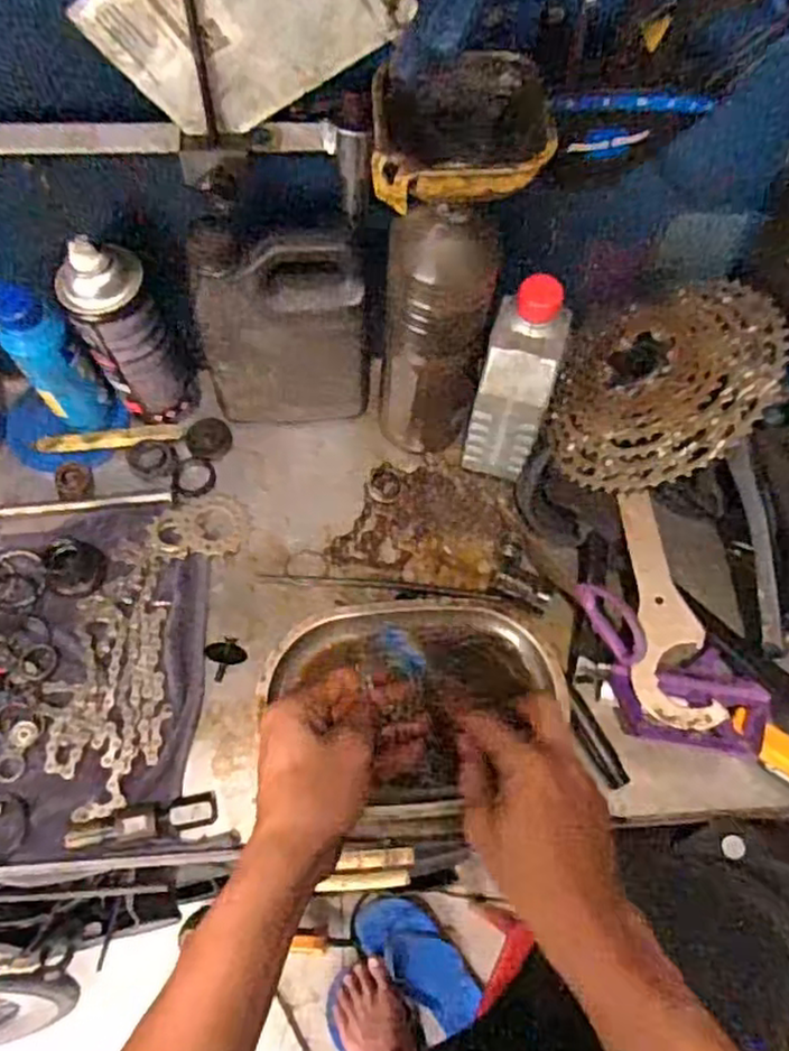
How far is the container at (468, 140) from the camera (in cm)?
43.2
